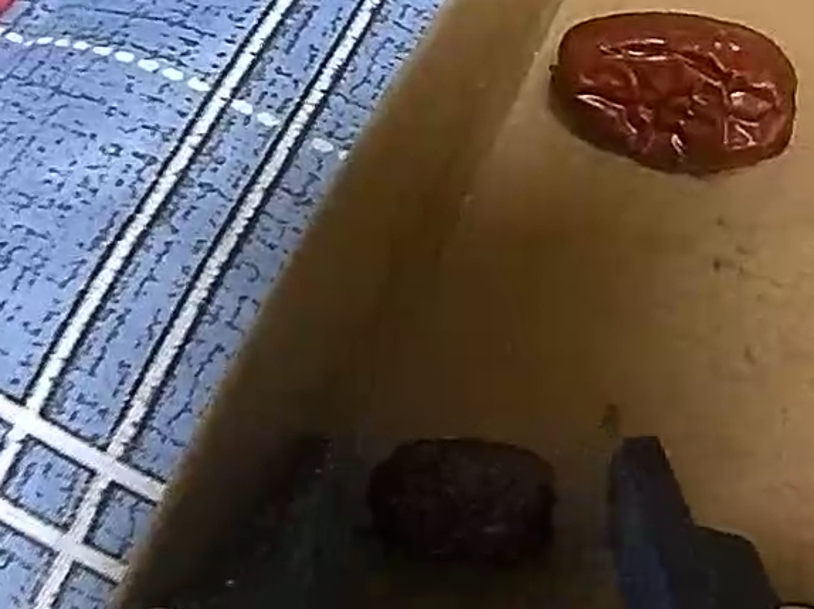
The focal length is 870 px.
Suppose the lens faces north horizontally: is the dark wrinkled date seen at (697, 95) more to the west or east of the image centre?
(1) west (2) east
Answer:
2
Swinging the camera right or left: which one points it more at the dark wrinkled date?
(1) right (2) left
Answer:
1
